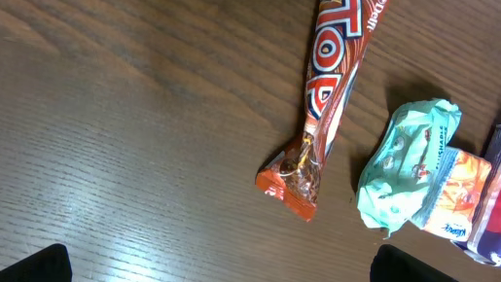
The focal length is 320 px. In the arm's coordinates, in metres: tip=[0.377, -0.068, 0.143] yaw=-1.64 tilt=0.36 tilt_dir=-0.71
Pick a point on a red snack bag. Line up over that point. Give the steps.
Red snack bag: pixel (352, 3)
Going straight down, the gripper lands at: (177, 162)
Gap right in the picture: about 0.116 m
Gap up in the picture: about 0.112 m
Picture right, in the arm's axes = (cos(yaw), sin(yaw)) = (cos(-1.64), sin(-1.64)) = (-0.069, -0.998)
Picture up, in the arm's axes = (-sin(yaw), cos(yaw)) = (0.998, -0.069)
Move = gap right * picture right + gap up * picture up = 0.116 * (-0.069, -0.998) + 0.112 * (0.998, -0.069) = (0.104, -0.123) m
Target = tip + move = (0.377, -0.068) + (0.104, -0.123) = (0.481, -0.191) m
Distance to move = sqrt(0.104^2 + (-0.123)^2) = 0.161 m
Lined up before moving (within 0.02 m)? 0.161 >= 0.02, so no
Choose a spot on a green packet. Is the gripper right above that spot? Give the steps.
Green packet: pixel (400, 170)
Going straight down, the gripper lands at: (177, 162)
Gap right in the picture: about 0.168 m
Gap up in the picture: about -0.005 m
Picture right, in the arm's axes = (cos(yaw), sin(yaw)) = (cos(-1.64), sin(-1.64)) = (-0.069, -0.998)
Picture up, in the arm's axes = (-sin(yaw), cos(yaw)) = (0.998, -0.069)
Move = gap right * picture right + gap up * picture up = 0.168 * (-0.069, -0.998) + (-0.005) * (0.998, -0.069) = (-0.017, -0.167) m
Target = tip + move = (0.377, -0.068) + (-0.017, -0.167) = (0.360, -0.235) m
Distance to move = sqrt((-0.017)^2 + (-0.167)^2) = 0.168 m
Lined up (within 0.02 m)? 0.168 >= 0.02, so no
